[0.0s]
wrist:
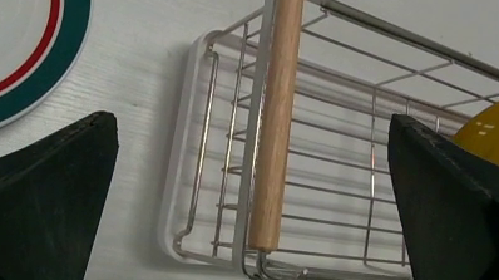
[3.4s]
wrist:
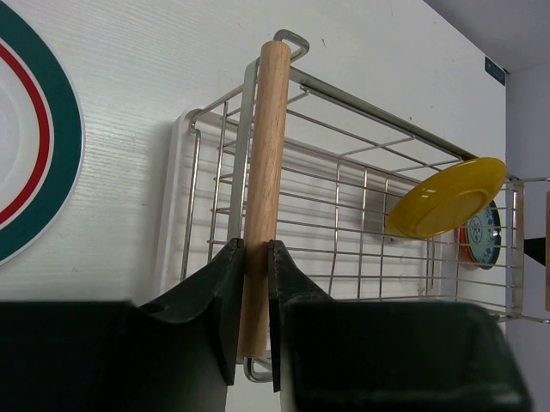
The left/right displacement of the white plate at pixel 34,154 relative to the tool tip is 15.6 cm left.
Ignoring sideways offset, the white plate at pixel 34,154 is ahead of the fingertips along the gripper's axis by 9.2 cm.
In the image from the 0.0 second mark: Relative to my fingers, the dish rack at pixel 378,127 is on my right.
